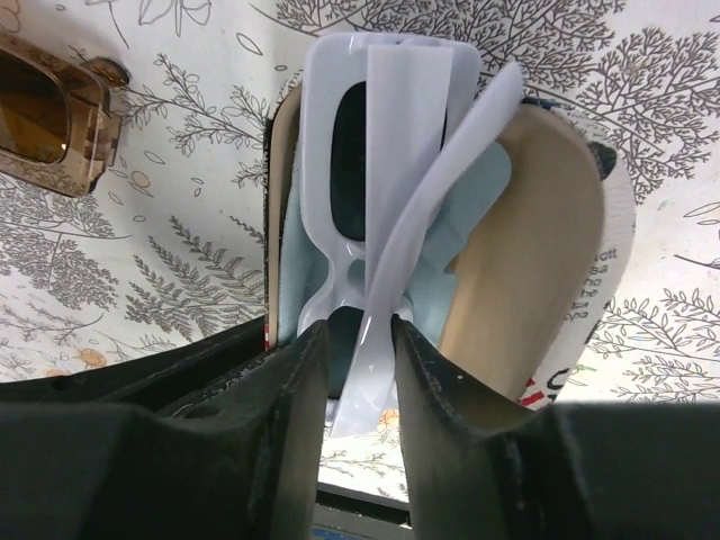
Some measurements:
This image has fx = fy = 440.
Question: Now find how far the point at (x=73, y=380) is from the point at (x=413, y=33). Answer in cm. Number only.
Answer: 15.5

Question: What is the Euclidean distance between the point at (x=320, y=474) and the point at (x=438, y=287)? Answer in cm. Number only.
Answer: 23.1

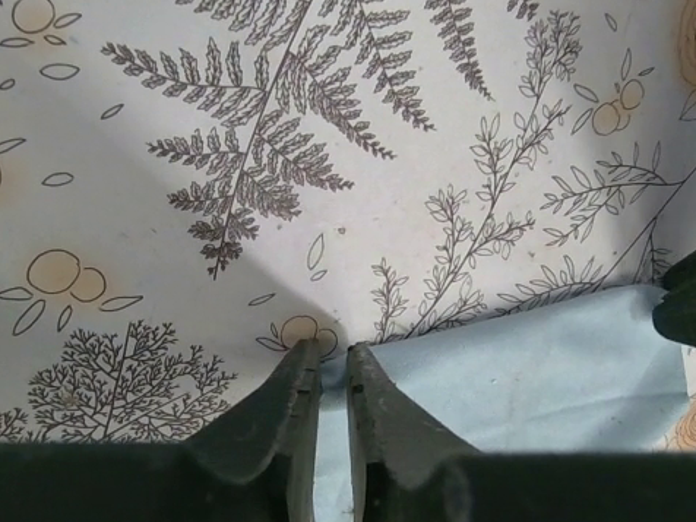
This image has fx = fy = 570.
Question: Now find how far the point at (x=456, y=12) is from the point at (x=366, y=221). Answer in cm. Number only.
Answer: 5.5

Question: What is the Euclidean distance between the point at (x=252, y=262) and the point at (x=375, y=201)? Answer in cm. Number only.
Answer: 3.5

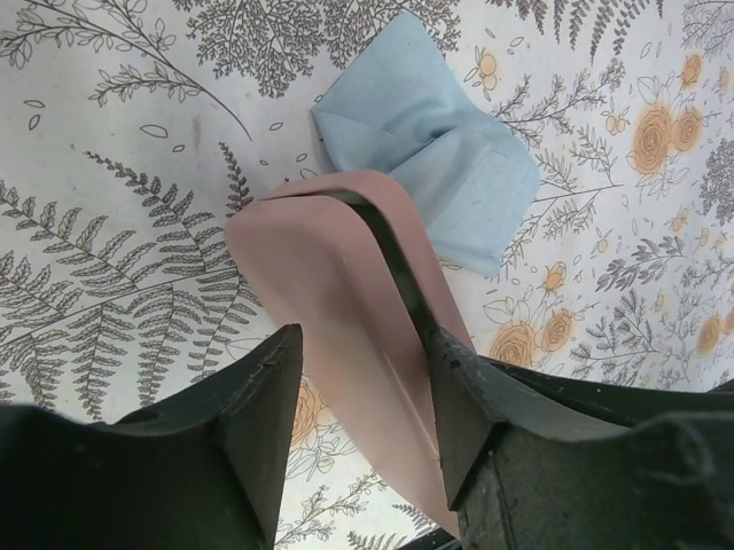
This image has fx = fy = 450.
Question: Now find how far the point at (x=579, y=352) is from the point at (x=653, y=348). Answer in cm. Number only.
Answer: 9.8

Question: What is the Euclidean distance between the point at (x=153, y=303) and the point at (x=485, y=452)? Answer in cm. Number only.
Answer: 13.7

